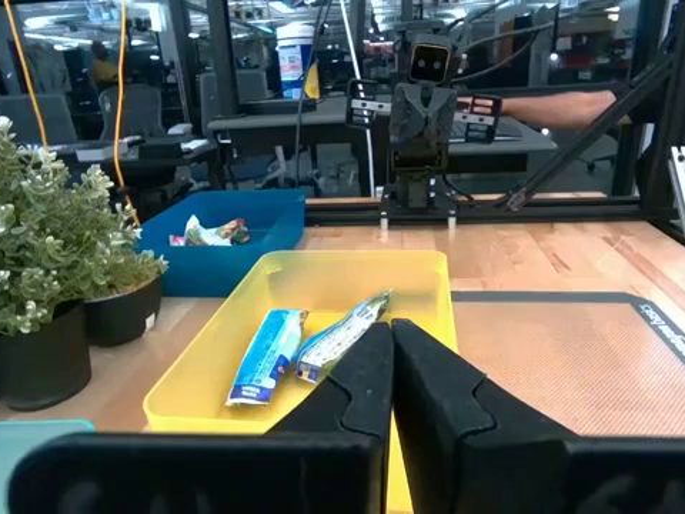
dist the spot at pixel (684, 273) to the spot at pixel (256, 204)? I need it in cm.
60.3
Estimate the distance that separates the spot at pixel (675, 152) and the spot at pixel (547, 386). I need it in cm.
50.1
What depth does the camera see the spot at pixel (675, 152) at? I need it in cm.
65.6
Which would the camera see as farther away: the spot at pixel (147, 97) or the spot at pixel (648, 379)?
spot at pixel (147, 97)
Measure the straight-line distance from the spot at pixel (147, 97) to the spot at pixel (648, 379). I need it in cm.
361.9
